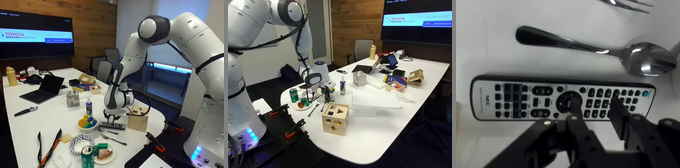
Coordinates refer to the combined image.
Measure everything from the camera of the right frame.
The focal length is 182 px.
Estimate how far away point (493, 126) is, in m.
0.22
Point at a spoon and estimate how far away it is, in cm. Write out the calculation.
Pixel: (645, 59)
Edges: (518, 42), (677, 63)
Apparent size = √((677 − 518)² + (63 − 42)²) = 160 px
Actual size ≈ 18.1 cm
Depth = focal length × actual size ÷ apparent size = 182 × 18.1 ÷ 160 = 20.6 cm
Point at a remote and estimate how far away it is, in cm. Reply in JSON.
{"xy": [552, 99], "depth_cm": 19.8}
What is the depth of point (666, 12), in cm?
19.9
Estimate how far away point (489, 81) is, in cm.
17.8
